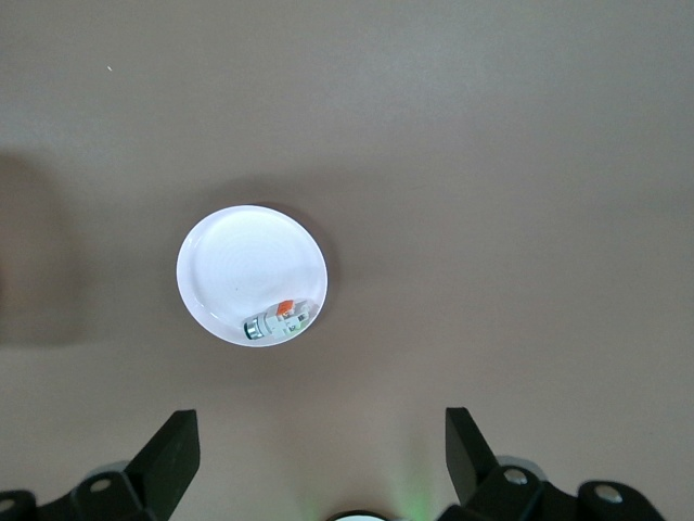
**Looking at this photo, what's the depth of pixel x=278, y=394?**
about 58.7 centimetres

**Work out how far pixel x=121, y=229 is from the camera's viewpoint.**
about 51.2 centimetres

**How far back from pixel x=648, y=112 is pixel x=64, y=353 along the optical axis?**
about 9.8 centimetres

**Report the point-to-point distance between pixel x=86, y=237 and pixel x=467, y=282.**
about 48.0 centimetres

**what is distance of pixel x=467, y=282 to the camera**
about 53.4 centimetres

